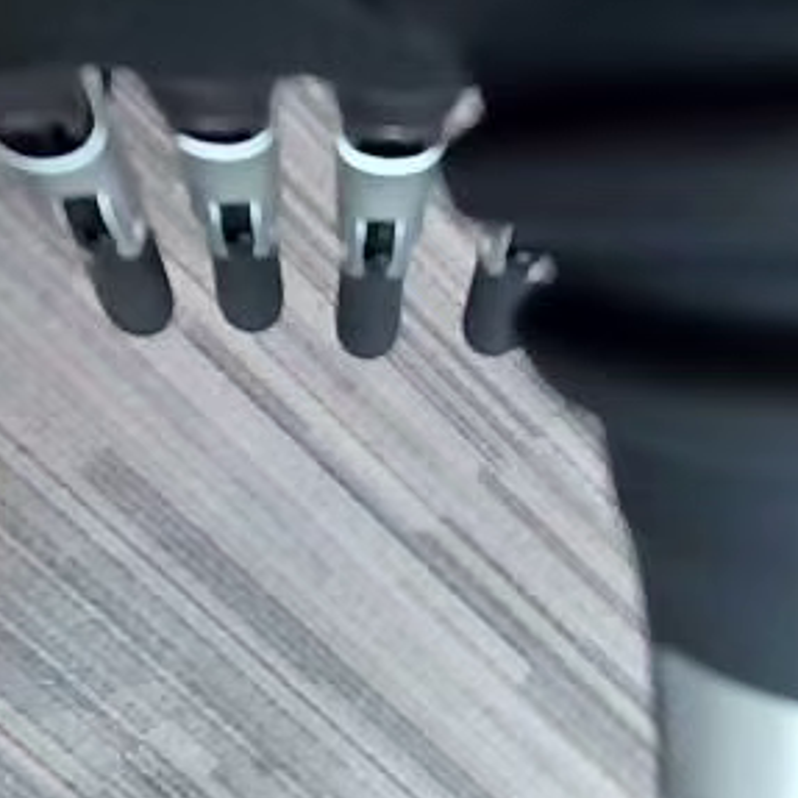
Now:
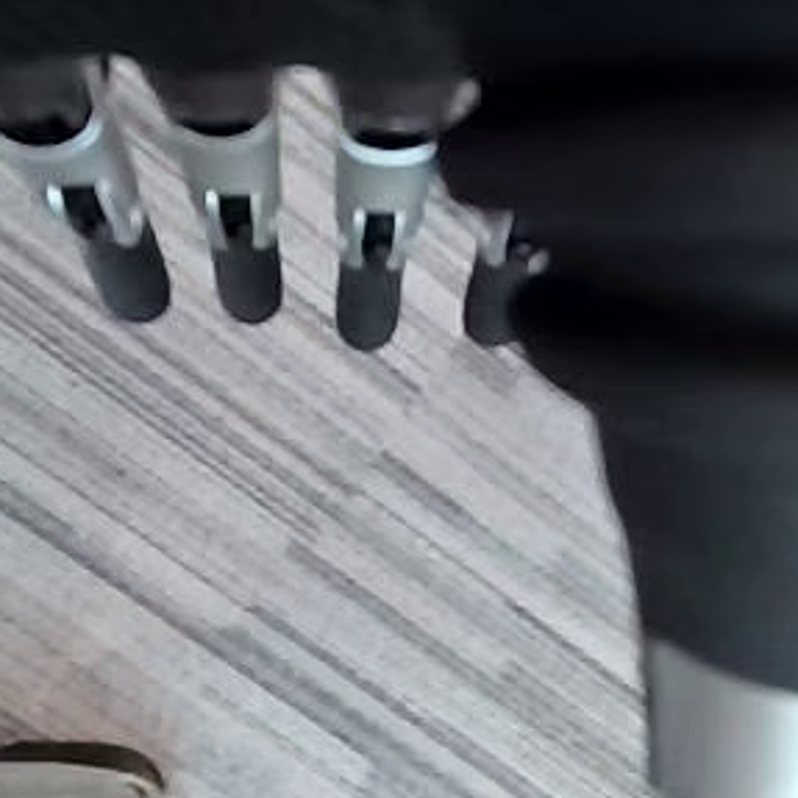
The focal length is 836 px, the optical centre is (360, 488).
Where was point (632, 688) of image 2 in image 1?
hidden
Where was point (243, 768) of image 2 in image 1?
[424, 651]
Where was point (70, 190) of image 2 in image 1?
on the gripper
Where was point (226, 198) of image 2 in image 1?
on the gripper
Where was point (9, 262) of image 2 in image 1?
hidden
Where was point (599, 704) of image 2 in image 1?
hidden
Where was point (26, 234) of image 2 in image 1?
hidden
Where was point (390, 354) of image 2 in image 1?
hidden
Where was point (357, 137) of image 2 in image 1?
on the gripper
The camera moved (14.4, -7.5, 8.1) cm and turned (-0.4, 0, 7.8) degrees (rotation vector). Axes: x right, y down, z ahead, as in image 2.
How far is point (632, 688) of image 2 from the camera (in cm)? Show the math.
In image 1: hidden, so can't triangulate
Estimated depth ≈ 63.5 cm
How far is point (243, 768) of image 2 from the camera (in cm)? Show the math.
In image 1: (424, 651)
Lens distortion: small
With the camera's turn undone = (424, 651) rotated by (0.4, 0, -7.8) degrees = (445, 635)
Shift in x = 445 − 243 = 202 px
Pixels from centre = 445 − 360 = 85 px
Depth = (focal length × move right − pixels from centre × move ahead) / shift = (836 × 14.4 − 85 × 8.1) / 202 = (12038.4 − 688.5) / 202 = 11349.9 / 202 = 56.2 cm
